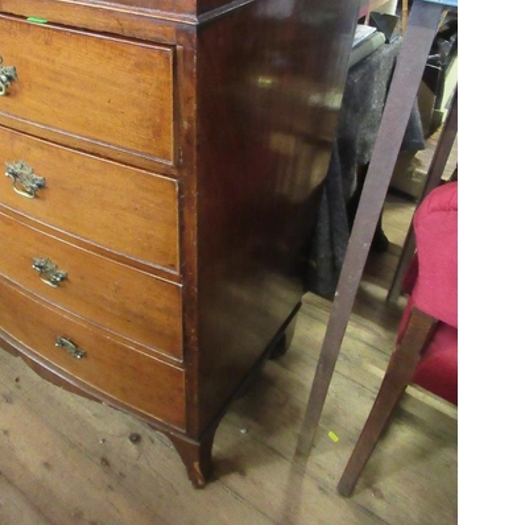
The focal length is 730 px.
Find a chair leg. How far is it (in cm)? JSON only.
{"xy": [388, 395], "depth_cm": 131.7}
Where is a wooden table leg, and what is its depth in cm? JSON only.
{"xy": [372, 198], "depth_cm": 111.6}
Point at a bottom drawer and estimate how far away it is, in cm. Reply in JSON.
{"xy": [71, 335], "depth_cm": 142.2}
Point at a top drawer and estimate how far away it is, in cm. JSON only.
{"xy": [74, 81], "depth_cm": 106.5}
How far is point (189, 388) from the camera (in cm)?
131.9
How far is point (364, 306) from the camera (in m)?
2.027
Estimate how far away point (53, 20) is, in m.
1.034
